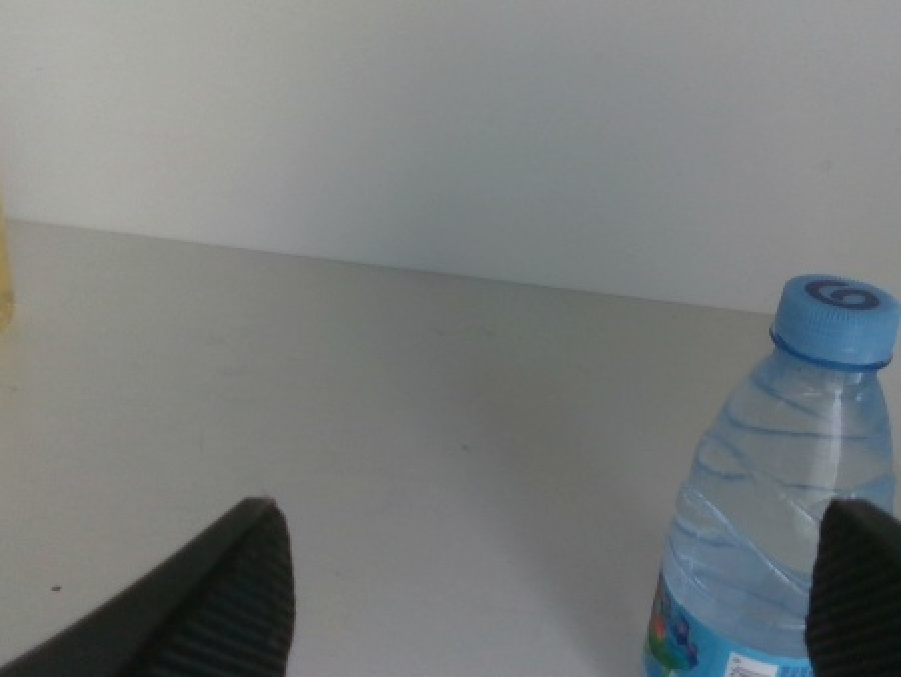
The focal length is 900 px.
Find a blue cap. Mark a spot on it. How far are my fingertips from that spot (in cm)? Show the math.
Where the fingertips would meet: at (560, 557), depth ≈ 11.9 cm
Blue cap: at (837, 319), depth ≈ 23.1 cm
Forward = object depth − fingertip depth = 23.1 − 11.9 = 11.2 cm
Right of the fingertips ≈ 7.7 cm
Down from the fingertips ≈ -3.1 cm
Distance = √(forward² + right² + down²) = √(11.2² + 7.7² + (-3.1)²) = 13.9 cm
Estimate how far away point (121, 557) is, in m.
0.354
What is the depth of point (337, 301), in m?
0.590
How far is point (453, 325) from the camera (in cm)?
57.9
